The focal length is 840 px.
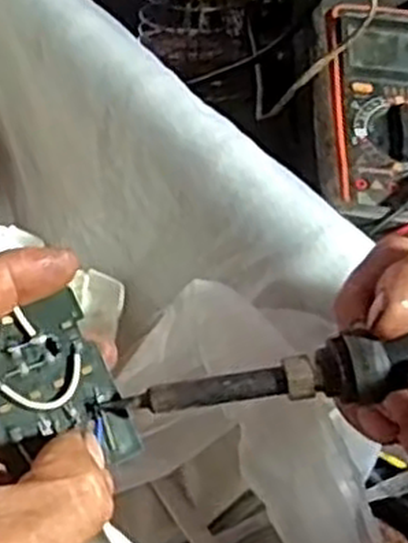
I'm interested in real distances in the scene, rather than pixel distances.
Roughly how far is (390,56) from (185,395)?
368mm

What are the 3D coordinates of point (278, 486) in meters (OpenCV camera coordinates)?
(0.028, 0.081, 0.343)

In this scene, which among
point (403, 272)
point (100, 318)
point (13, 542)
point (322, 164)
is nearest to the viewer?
point (13, 542)

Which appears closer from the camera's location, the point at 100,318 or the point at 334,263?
the point at 334,263

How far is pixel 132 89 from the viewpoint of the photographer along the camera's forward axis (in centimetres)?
40.0

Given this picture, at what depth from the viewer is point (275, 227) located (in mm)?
358

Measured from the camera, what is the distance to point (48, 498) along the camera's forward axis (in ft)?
0.749

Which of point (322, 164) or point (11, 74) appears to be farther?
point (322, 164)

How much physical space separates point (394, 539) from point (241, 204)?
0.163 meters

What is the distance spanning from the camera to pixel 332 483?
34.8 cm

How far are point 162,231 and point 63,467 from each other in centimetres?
16.9

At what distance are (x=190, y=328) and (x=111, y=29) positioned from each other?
17.5 cm

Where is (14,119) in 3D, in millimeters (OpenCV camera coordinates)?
(-102, -81, 444)

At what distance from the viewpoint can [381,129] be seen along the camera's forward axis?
0.534 metres

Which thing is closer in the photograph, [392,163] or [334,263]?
[334,263]

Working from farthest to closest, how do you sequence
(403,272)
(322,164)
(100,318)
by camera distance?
(322,164), (100,318), (403,272)

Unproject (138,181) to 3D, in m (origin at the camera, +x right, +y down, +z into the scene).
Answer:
(-0.030, -0.042, 0.395)

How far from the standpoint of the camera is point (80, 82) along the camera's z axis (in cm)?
41.4

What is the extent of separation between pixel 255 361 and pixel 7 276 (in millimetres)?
111

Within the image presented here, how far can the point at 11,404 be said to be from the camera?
0.267 m

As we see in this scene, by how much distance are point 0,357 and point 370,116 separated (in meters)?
0.340

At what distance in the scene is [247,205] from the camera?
36.4 centimetres

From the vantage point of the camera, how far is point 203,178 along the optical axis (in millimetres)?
376
